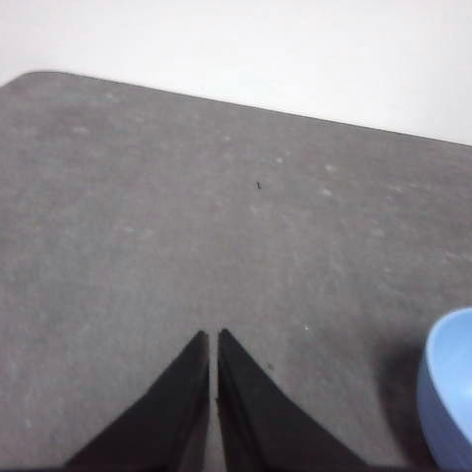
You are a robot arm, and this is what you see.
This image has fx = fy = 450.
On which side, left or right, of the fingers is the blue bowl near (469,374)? Right
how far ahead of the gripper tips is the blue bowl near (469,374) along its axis About 11.8 centimetres
